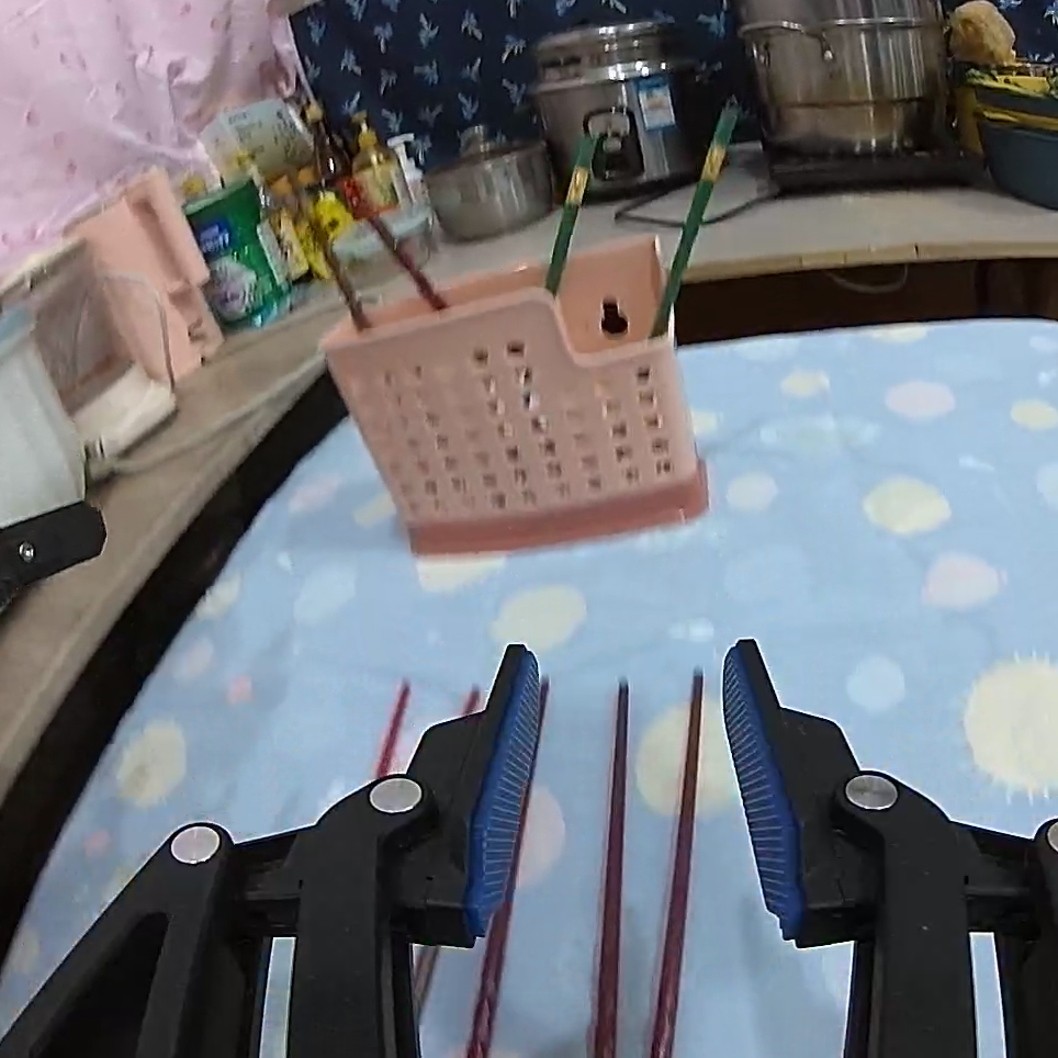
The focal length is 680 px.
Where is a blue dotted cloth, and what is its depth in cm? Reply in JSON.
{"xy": [976, 555], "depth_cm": 30.5}
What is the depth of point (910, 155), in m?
0.71
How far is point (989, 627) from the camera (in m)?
0.27
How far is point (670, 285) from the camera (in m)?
0.34
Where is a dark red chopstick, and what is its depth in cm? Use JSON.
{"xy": [689, 798], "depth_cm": 24.5}
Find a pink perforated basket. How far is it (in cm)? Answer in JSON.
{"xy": [518, 417], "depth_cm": 34.3}
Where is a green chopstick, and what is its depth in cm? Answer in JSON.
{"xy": [726, 124], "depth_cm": 30.8}
